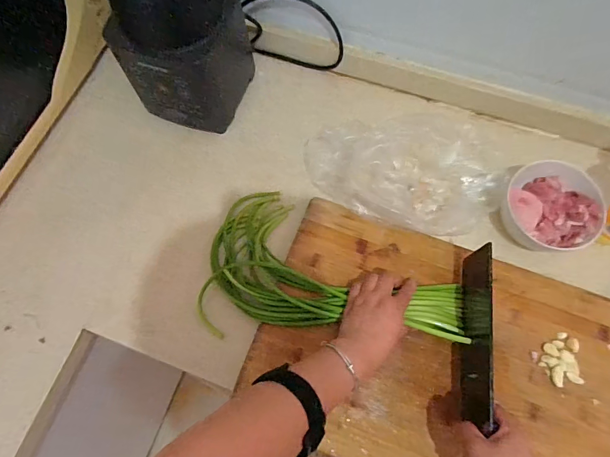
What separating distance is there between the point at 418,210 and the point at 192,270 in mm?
343

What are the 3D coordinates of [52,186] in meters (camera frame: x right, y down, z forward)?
(-0.406, -0.067, 0.616)

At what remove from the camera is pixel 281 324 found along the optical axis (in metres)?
0.52

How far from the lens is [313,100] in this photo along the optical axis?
66.2 centimetres

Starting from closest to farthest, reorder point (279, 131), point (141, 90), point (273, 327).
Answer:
1. point (273, 327)
2. point (141, 90)
3. point (279, 131)

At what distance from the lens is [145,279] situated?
1.853 ft

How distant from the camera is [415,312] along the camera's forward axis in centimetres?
51.0

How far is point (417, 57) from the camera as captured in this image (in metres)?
0.62

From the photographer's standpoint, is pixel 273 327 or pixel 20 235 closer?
pixel 273 327

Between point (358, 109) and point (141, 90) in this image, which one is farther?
point (358, 109)

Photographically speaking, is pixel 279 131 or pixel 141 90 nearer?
pixel 141 90

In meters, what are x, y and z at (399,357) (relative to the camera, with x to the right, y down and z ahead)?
(0.123, 0.169, 0.501)

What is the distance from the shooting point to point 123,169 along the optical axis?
63.7 cm

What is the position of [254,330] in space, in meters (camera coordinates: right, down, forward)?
(-0.069, 0.139, 0.520)

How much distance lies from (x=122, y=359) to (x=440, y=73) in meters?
0.72

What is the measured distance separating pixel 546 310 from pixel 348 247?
28.1 centimetres

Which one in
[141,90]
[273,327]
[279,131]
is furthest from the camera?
[279,131]

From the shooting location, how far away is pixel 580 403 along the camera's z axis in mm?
482

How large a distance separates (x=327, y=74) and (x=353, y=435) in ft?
1.85

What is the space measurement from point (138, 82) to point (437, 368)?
1.902 feet

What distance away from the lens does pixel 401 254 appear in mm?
546

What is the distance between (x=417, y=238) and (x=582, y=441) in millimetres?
314

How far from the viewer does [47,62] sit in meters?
0.58
